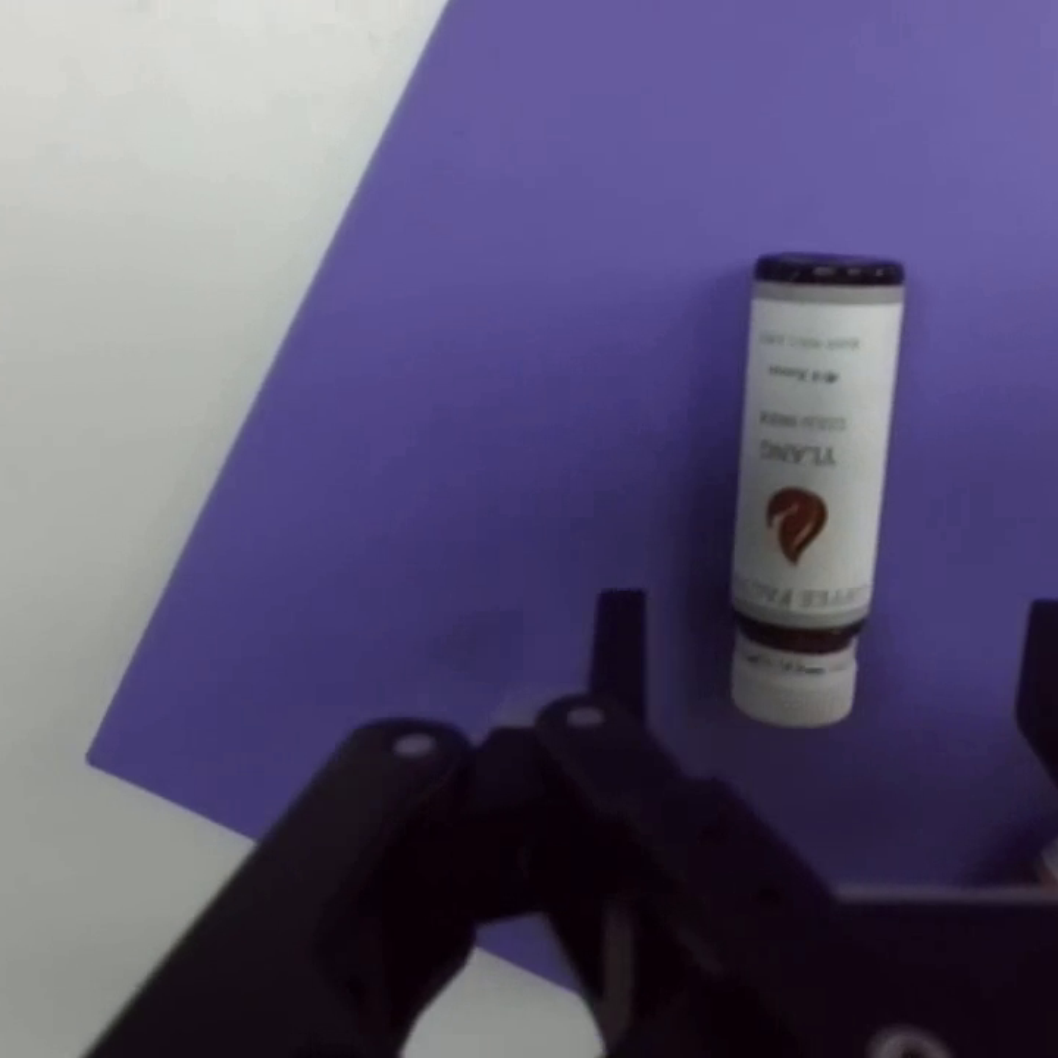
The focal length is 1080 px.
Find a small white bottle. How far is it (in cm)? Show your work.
Pixel: (822, 457)
Edges: (794, 728), (831, 255)
Span in the image = √((831 − 794)² + (728 − 255)²) = 474 px
Actual span ≈ 8.2 cm
Depth = focal length × actual span / span in the image = 1080 × 8.2 / 474 = 18.7 cm
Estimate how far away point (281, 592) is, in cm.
20.0
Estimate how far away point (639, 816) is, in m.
0.097
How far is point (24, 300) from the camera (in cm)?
18.5
